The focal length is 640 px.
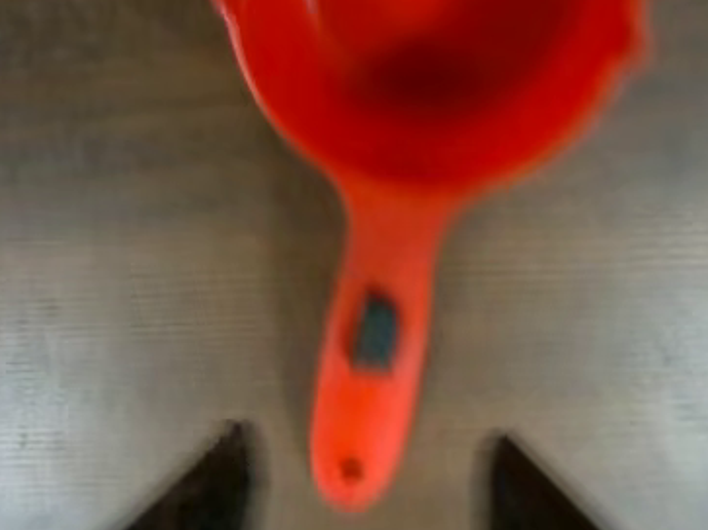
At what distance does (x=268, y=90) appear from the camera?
10.6cm

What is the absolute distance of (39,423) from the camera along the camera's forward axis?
16.0 cm

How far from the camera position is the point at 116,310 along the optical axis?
146 millimetres

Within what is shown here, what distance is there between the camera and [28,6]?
119 millimetres

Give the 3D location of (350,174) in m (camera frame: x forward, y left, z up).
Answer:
(0.108, 0.001, 0.016)

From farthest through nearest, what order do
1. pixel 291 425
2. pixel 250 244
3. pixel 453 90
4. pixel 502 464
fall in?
pixel 291 425
pixel 250 244
pixel 453 90
pixel 502 464

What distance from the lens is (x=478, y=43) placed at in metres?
0.12

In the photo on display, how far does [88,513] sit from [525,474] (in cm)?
13.6

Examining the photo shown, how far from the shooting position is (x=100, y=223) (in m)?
0.14

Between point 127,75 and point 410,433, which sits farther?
point 410,433

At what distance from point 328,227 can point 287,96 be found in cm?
3.5

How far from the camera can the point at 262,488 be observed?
167 millimetres

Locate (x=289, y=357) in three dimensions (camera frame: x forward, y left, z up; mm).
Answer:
(150, 15, -22)

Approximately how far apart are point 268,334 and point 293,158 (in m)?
0.04

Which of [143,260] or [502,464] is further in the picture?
[143,260]

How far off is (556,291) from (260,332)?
6.8 cm

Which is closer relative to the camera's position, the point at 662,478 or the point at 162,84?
the point at 162,84

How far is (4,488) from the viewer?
16.9 cm

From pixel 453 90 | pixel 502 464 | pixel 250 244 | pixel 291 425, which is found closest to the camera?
pixel 502 464

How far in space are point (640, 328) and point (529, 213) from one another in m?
0.04

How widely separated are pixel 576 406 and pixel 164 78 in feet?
0.39

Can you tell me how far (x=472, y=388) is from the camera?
15.3 centimetres

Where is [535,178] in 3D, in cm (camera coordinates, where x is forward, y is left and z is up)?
(13.1, -3.8, 1.8)
